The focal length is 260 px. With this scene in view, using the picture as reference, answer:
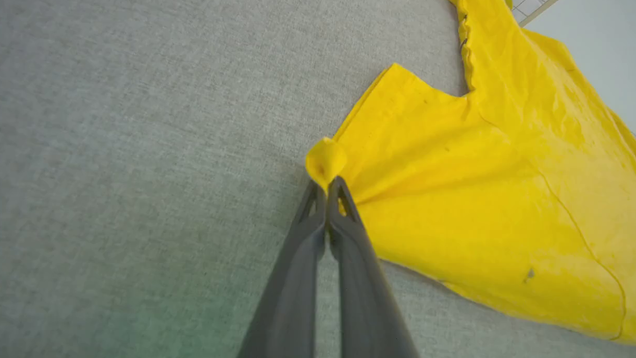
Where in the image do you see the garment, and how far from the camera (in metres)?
(486, 197), 0.153 metres

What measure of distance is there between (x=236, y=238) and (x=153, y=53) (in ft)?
0.317

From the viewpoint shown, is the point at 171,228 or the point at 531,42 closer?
the point at 171,228

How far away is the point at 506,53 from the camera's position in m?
0.226

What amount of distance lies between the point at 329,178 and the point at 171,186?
0.065 m

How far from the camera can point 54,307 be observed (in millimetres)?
83

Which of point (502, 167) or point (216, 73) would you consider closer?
point (216, 73)

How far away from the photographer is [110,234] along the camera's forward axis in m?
0.093

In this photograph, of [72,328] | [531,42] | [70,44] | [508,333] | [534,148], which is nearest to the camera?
[72,328]

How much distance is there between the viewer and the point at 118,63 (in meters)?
0.110

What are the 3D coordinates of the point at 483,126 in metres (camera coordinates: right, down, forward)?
(0.117, -0.037, 0.175)

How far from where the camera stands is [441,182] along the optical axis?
14.9 cm

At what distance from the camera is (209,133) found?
114 millimetres

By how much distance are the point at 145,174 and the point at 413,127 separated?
0.471 feet

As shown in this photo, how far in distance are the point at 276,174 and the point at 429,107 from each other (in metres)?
0.114

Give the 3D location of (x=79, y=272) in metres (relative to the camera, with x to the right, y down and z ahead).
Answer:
(-0.084, 0.033, 0.087)

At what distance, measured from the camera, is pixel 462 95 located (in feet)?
0.619

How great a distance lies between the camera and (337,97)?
0.471ft
